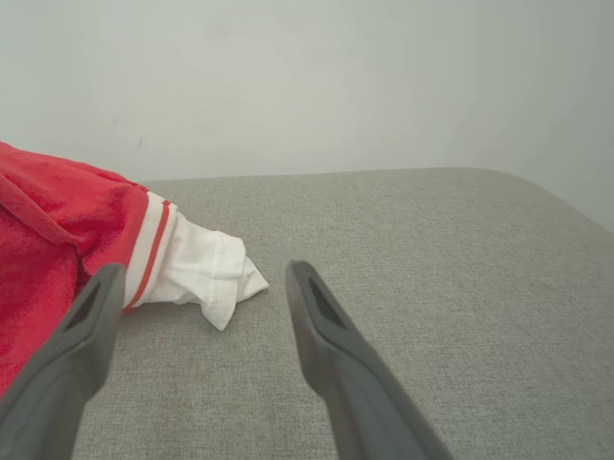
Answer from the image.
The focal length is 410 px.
### Estimate how far from the lens the spot at pixel x=138, y=44 is.
(A) 527 mm
(B) 264 mm
(A)

### The spot at pixel x=559, y=12 — depth?
(A) 61 mm
(B) 130 mm
(C) 277 mm
(D) 589 mm
(D)

### Which sits further from the lens, the spot at pixel x=171, y=193 or the spot at pixel x=521, y=410?
(A) the spot at pixel x=171, y=193
(B) the spot at pixel x=521, y=410
(A)

### What's the depth to the spot at pixel x=569, y=293?
(A) 447 mm
(B) 211 mm
(C) 307 mm
(D) 651 mm
(C)

### How far back from the lens is the spot at pixel x=88, y=373?
(A) 121 mm
(B) 194 mm
(C) 75 mm
(D) 46 mm
(C)

